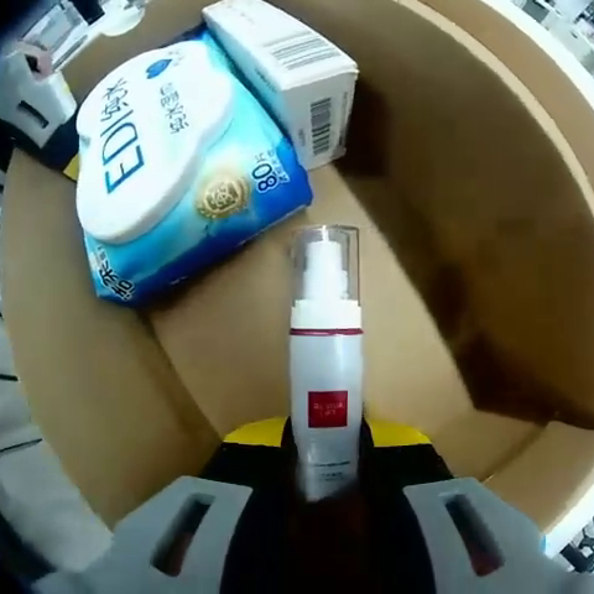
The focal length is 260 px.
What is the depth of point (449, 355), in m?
0.121
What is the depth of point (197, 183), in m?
0.069
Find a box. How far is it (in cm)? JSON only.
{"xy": [496, 248], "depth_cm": 7.4}
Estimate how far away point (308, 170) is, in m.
0.118
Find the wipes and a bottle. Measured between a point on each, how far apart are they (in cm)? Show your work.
Wipes: at (168, 161), depth ≈ 6.2 cm
Bottle: at (324, 371), depth ≈ 9.2 cm
Difference across the image ≈ 8.4 cm
Depth difference = 9.2 - 6.2 = 3.0 cm
Distance = √(difference across the image² + depth difference²) = √(8.4² + 3.0²) = 8.9 cm
